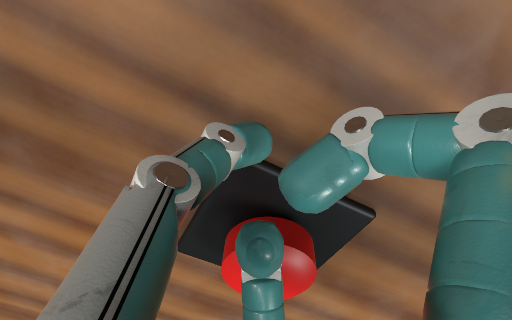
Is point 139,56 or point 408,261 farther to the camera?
point 408,261

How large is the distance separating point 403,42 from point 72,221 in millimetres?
230

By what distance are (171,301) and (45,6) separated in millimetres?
239

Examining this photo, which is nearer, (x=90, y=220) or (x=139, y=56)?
(x=139, y=56)

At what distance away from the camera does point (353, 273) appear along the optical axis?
0.239m

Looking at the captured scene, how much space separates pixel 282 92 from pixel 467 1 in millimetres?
83

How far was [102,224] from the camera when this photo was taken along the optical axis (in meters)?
0.069

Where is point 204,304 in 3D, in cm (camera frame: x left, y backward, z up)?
(4.6, -27.6, -12.8)

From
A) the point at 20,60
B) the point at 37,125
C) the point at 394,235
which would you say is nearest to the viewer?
the point at 20,60

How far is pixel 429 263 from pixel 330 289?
7.7 cm

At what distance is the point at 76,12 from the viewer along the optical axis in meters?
0.135

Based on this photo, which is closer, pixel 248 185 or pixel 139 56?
pixel 139 56

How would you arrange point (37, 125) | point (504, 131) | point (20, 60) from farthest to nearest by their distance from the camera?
1. point (37, 125)
2. point (20, 60)
3. point (504, 131)

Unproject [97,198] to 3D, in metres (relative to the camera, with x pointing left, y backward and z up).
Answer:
(0.103, -0.203, -0.025)

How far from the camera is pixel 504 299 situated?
4.7 cm

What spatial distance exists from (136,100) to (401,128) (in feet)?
0.421

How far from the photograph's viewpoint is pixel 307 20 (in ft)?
0.437

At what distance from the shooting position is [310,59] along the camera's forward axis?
0.469ft

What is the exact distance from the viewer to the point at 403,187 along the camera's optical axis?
0.610 ft

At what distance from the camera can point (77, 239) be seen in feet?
0.753

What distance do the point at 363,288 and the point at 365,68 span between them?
0.602ft

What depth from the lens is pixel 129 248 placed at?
0.205 feet

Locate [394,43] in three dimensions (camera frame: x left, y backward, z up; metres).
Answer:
(-0.061, -0.137, 0.051)
